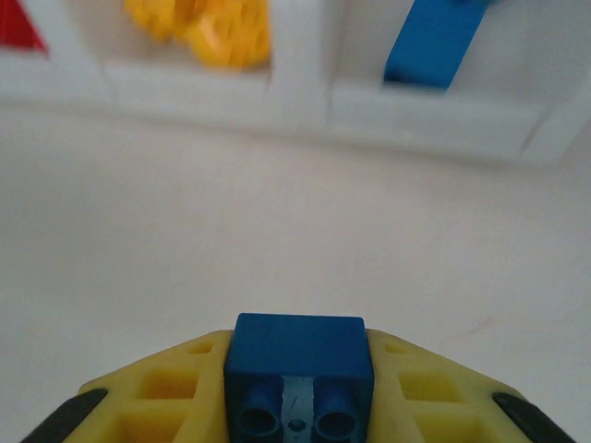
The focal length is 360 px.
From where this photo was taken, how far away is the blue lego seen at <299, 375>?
7 cm
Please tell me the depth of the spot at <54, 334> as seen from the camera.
25 cm
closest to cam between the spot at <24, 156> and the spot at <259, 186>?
the spot at <259, 186>
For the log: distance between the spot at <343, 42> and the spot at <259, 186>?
10 cm
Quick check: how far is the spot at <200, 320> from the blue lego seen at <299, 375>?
17 cm
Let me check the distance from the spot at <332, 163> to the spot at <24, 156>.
22 cm
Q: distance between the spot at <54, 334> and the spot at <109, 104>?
16 cm
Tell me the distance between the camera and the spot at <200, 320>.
23 cm
